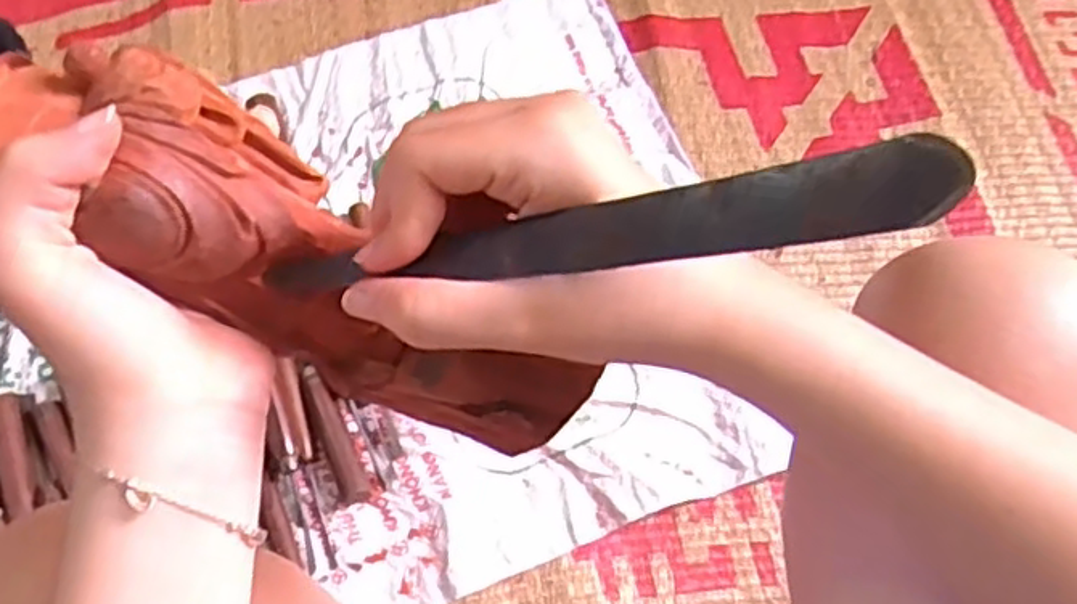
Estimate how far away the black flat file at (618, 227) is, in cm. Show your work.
Opposite edges: (288, 294), (970, 156)
Physical size ≈ 19.1 cm
Size in the image = √((970 - 288)² + (294 - 156)²) = 696 px
Focal length ≈ 920 px
Depth = focal length × physical size / size in the image = 920 × 19.1 / 696 = 25.2 cm
